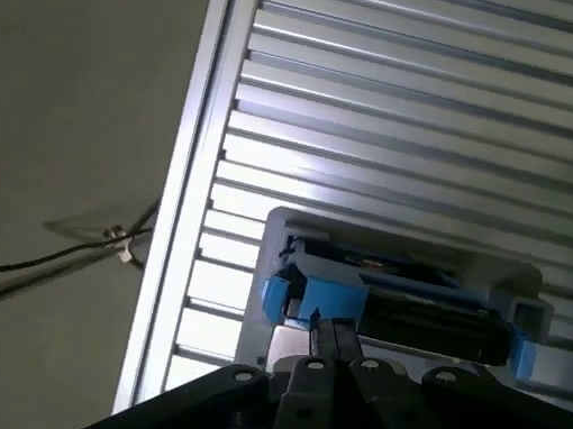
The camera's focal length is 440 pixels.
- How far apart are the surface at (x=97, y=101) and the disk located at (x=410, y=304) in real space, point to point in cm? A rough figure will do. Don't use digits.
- One hundred fifteen centimetres
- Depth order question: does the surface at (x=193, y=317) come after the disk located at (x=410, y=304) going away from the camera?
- Yes
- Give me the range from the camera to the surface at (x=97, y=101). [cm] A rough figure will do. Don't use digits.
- One hundred fourteen centimetres
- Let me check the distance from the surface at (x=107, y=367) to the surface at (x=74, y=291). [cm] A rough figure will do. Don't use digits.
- Twenty-two centimetres
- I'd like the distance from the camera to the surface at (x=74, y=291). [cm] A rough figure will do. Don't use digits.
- One hundred nineteen centimetres
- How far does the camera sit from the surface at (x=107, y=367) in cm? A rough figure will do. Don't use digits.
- One hundred nineteen centimetres
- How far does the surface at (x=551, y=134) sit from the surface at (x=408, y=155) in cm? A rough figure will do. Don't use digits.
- Eleven centimetres
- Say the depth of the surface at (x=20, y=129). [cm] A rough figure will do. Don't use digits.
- One hundred sixteen centimetres
